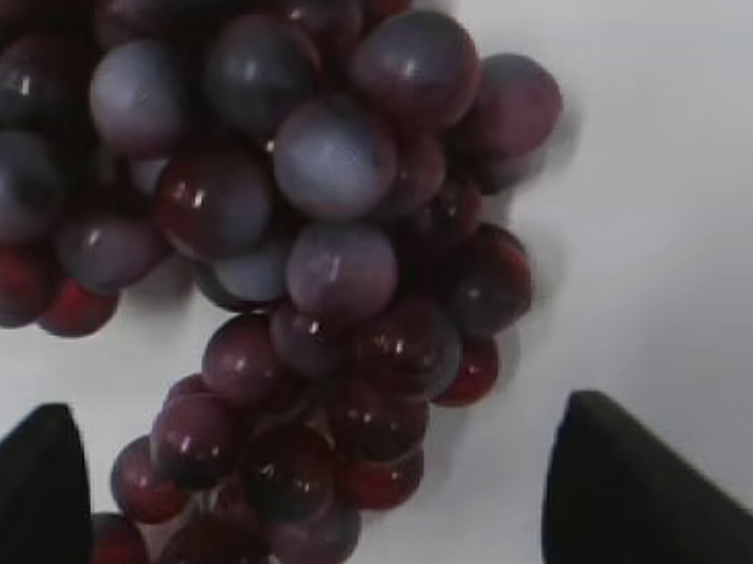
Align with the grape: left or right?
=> Relative to the gripper, the grape is on the left.
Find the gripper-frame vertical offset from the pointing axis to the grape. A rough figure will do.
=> Seen from the wrist camera, the grape sits off the gripper axis vertically, at 2 cm up.
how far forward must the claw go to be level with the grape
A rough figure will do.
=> The approach-axis offset between the TCP and the grape is 4 cm.
